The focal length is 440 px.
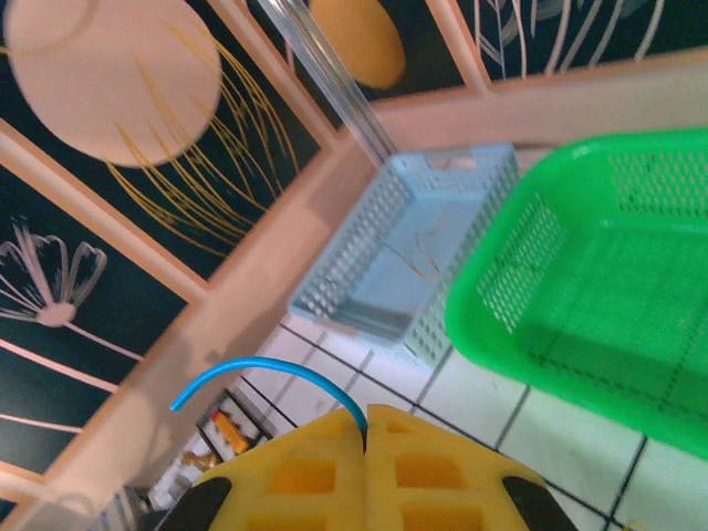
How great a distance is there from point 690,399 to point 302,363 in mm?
439

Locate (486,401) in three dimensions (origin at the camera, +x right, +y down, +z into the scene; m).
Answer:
(0.131, 0.129, 0.430)

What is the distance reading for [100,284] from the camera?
0.610 metres

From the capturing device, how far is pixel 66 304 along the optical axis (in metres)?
0.590

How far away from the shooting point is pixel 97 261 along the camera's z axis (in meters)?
0.604

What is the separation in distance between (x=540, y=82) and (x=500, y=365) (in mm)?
379

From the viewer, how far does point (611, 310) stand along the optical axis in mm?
411

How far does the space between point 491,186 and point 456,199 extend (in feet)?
0.491

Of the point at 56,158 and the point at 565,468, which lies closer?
the point at 565,468

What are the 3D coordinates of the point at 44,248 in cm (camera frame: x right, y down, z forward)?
(-40.2, -2.8, 56.3)

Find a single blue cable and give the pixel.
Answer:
(253,363)

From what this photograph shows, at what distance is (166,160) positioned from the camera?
633 millimetres

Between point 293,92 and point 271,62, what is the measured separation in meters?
0.057

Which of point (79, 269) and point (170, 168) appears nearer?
point (79, 269)

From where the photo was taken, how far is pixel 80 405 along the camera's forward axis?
0.622m

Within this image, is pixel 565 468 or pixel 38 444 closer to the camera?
pixel 565 468

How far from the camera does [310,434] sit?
0.077 meters

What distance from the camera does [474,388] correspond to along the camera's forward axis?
1.462ft
